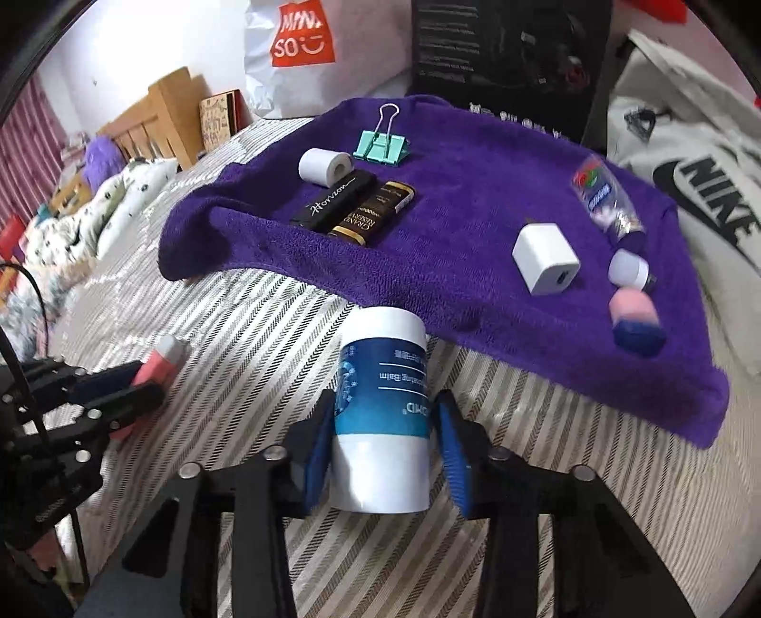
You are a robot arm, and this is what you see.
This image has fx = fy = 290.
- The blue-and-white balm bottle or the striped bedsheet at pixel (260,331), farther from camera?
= striped bedsheet
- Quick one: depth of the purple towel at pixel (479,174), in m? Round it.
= 0.20
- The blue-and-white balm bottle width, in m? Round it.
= 0.03
